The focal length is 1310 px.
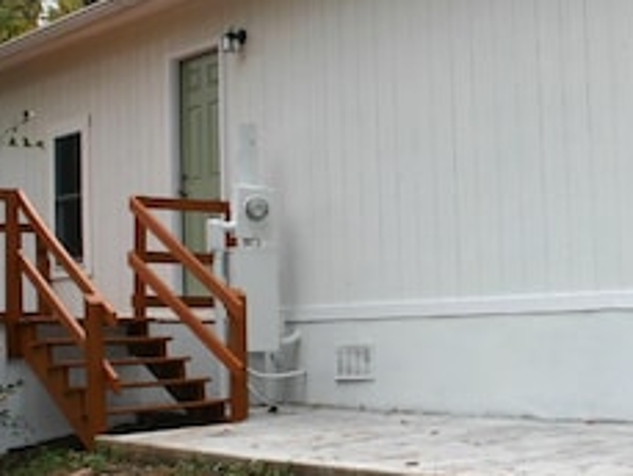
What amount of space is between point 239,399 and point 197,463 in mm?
1497

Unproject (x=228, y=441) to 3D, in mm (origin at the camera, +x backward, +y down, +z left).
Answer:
(-6943, 1040, 439)

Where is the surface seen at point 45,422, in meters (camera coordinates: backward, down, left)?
(-8.49, 1.13, 1.64)

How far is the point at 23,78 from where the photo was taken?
12.8 meters

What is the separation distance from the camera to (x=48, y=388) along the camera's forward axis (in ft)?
27.0

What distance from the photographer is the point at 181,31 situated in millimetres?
10485

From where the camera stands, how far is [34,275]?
8.53 meters

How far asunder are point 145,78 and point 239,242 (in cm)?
267

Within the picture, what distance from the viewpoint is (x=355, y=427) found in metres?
7.24

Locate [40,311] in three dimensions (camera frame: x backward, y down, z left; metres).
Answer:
(-8.66, 0.45, 1.71)

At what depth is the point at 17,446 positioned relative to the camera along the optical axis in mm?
8337

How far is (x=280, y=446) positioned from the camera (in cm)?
654

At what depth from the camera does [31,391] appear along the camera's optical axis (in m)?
8.47

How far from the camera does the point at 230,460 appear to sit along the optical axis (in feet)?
20.6
